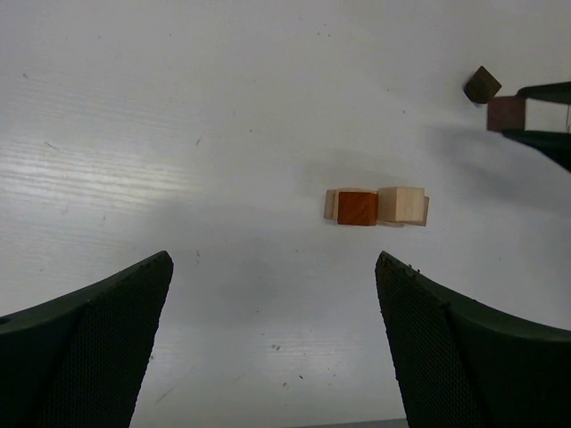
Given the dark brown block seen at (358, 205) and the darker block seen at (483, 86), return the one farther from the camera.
darker block
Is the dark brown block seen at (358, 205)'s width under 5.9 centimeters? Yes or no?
Yes.
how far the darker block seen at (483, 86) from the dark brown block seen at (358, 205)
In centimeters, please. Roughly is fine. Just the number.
24
